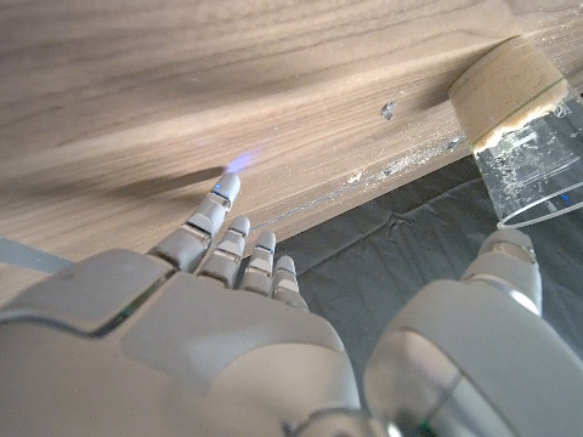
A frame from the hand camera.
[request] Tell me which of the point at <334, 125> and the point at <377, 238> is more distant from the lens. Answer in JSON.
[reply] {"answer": "point at <377, 238>"}
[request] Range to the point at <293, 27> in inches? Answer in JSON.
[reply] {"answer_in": 4.2}
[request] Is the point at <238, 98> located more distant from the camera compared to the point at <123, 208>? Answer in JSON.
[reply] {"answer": false}
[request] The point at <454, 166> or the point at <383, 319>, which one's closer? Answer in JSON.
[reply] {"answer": "point at <383, 319>"}
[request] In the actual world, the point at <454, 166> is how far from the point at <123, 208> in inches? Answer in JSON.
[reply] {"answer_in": 38.0}
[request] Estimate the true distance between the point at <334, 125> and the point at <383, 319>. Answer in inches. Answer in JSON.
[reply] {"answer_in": 24.1}
